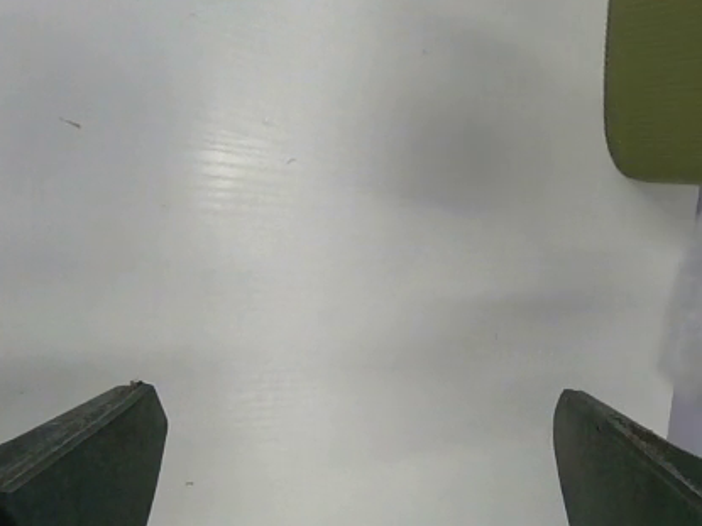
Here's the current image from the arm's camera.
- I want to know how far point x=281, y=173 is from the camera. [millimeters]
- Around 370 mm.
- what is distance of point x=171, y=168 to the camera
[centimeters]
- Estimated at 33.1 cm.
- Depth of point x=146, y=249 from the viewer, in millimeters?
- About 325 mm.
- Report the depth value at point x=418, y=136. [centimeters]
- Approximately 43.5 cm.
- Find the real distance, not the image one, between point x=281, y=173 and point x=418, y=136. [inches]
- ~4.0 in
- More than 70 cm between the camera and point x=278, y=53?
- No
